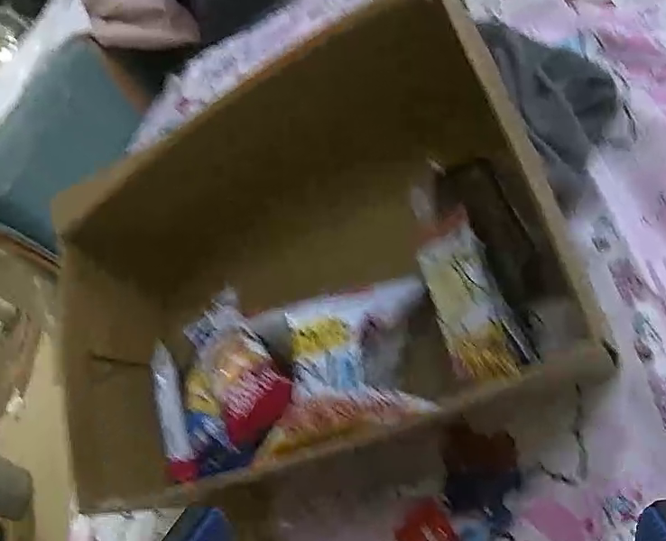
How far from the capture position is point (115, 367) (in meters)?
0.342

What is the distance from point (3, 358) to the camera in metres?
2.425

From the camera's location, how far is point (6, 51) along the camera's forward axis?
1.060 metres

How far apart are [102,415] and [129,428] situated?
0.021 m

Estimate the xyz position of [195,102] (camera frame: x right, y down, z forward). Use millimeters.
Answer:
(-207, -249, 779)

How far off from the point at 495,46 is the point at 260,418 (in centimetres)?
27.0

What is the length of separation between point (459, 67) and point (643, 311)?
0.159 metres

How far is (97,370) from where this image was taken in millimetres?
327

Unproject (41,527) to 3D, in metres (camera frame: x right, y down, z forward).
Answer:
(-0.918, 0.716, 1.388)

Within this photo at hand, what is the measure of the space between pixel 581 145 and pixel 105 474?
1.095 feet

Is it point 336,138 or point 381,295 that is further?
point 336,138

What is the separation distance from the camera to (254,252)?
1.245ft

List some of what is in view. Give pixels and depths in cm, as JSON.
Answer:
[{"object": "box", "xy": [293, 179], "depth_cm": 35.1}, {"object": "grey cloth", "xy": [564, 99], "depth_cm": 30.1}]

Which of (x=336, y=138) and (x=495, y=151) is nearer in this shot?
(x=495, y=151)

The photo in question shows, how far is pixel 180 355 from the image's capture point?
15.24 inches

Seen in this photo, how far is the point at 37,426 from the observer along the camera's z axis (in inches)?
68.51

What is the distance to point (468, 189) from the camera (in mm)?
290
